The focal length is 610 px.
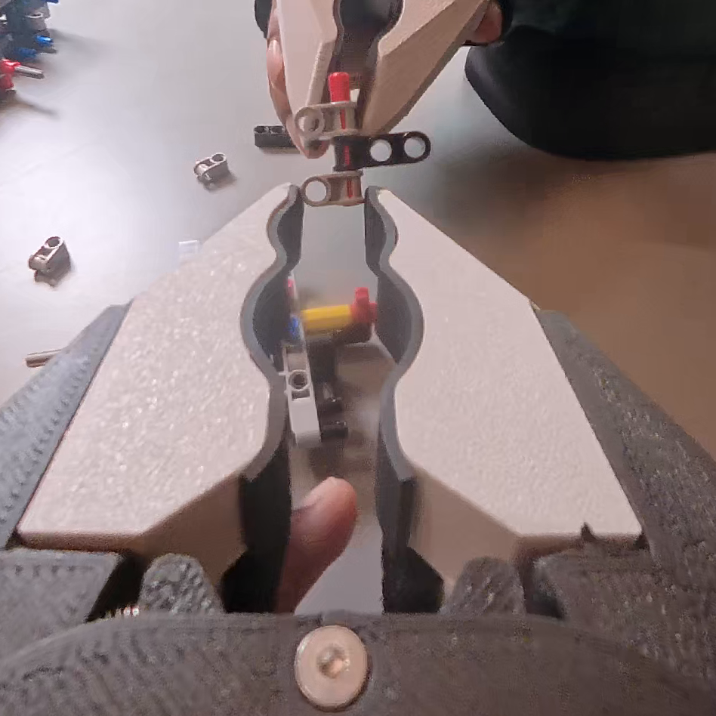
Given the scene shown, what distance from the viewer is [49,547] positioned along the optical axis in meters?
0.067

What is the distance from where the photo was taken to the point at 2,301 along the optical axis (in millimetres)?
220

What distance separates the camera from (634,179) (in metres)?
0.283

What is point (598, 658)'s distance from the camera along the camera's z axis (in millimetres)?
57

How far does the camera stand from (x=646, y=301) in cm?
23.8

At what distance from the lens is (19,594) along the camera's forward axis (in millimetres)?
63

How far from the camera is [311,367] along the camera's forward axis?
0.202m
